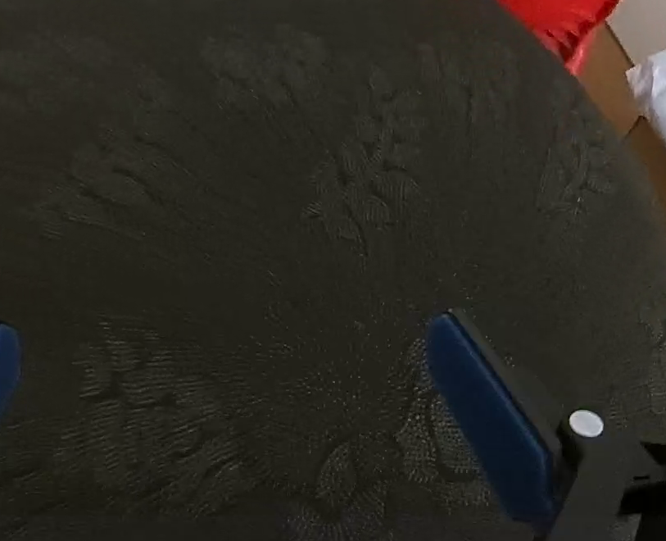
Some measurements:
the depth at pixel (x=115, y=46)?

31.6 centimeters

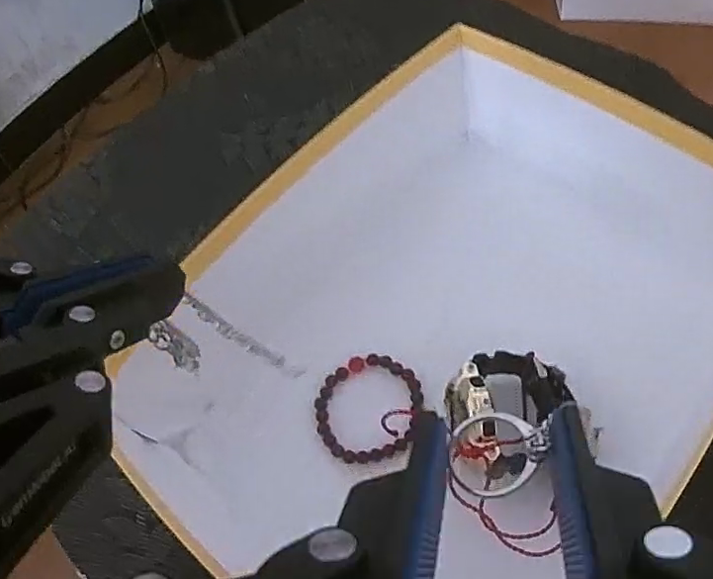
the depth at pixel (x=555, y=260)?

37.2 centimeters

